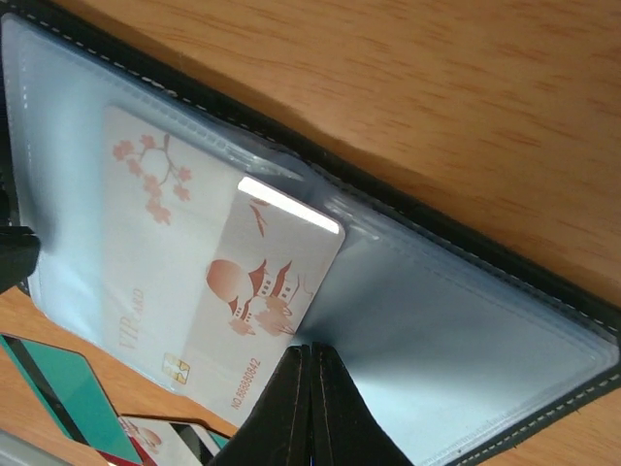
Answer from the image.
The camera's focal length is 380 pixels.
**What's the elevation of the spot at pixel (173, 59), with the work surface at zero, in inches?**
0.0 inches

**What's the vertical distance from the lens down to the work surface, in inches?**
2.7 inches

